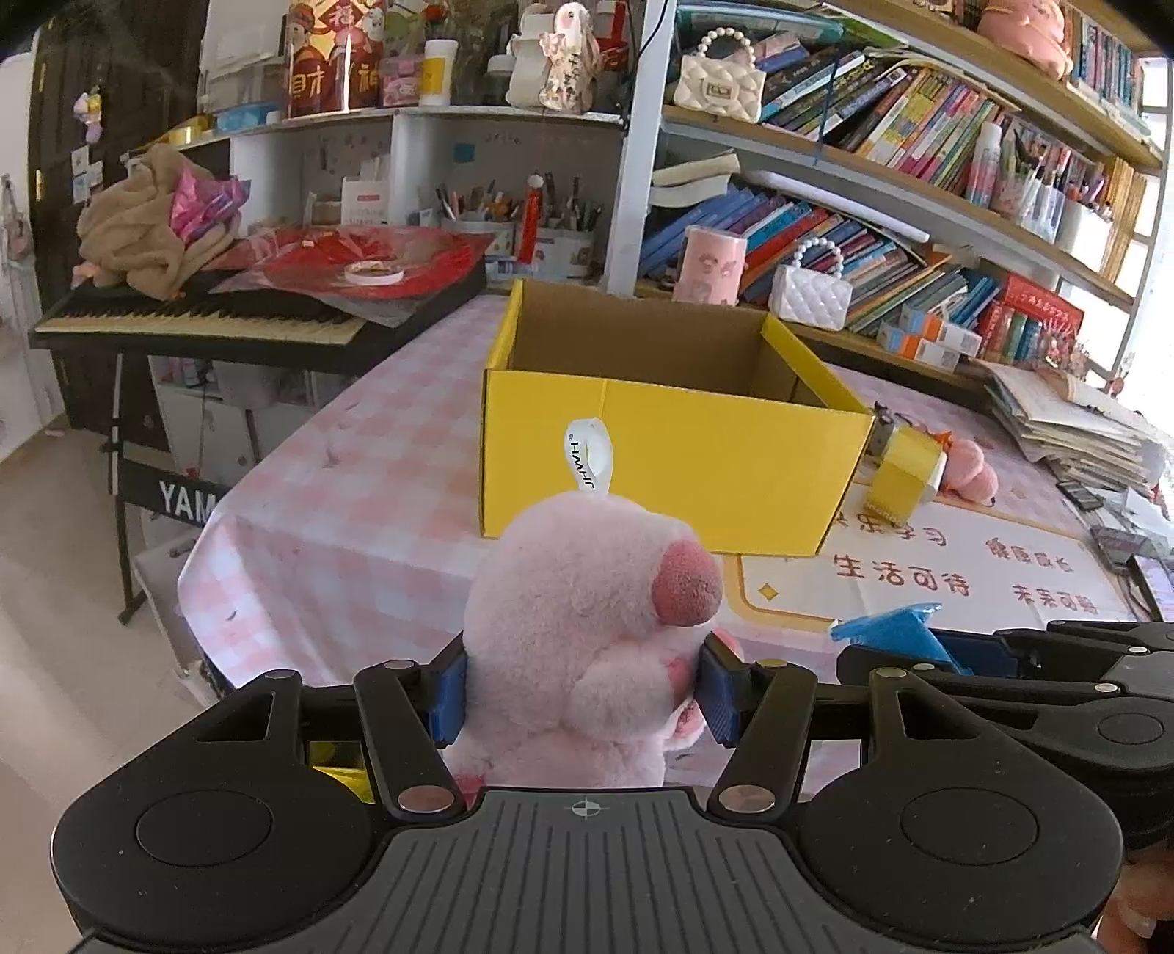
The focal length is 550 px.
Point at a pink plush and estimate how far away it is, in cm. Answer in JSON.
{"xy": [587, 624], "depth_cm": 11.7}
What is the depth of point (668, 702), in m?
0.114
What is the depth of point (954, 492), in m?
0.498
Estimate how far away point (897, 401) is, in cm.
69.1
